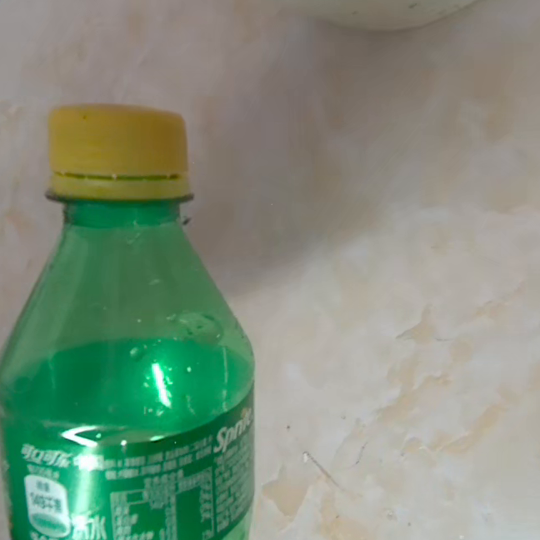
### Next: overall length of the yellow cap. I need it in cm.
2.8 centimetres.

